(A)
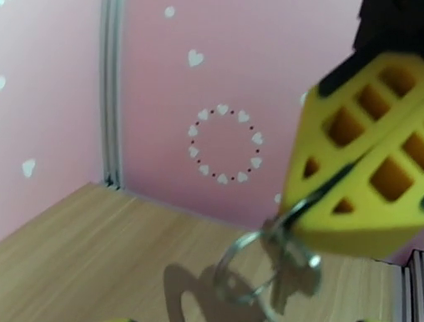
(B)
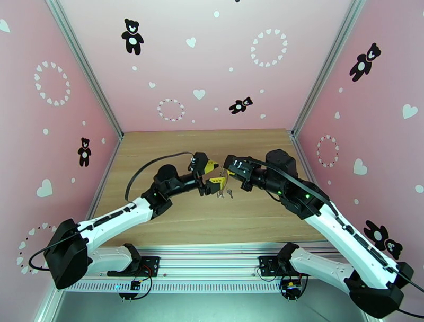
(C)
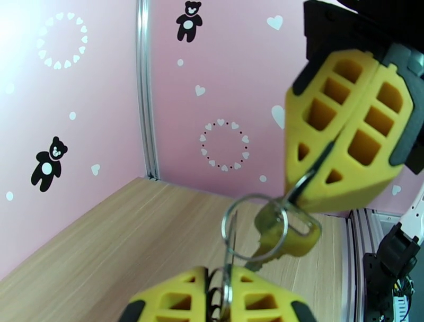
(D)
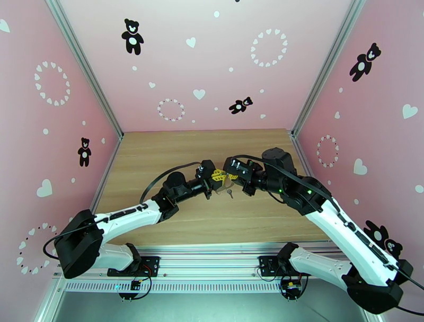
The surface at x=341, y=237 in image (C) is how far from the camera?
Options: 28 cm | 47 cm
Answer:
47 cm
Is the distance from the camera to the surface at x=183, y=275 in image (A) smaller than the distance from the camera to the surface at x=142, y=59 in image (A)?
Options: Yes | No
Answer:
Yes
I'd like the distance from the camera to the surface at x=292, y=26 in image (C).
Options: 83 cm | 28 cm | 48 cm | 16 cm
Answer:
48 cm
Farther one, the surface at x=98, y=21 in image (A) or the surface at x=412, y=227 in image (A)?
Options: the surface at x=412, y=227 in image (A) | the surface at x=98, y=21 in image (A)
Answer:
the surface at x=98, y=21 in image (A)
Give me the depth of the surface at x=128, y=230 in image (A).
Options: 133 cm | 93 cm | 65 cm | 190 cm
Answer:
65 cm
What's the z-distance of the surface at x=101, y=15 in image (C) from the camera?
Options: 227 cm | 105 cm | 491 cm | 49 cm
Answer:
49 cm
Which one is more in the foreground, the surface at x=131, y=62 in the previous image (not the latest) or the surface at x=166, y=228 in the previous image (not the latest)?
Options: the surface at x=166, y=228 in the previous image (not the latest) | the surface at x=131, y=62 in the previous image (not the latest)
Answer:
the surface at x=166, y=228 in the previous image (not the latest)
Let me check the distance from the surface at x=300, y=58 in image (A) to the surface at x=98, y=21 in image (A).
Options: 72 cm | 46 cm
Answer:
46 cm
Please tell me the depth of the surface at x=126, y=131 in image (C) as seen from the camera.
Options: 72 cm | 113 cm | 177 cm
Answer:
72 cm
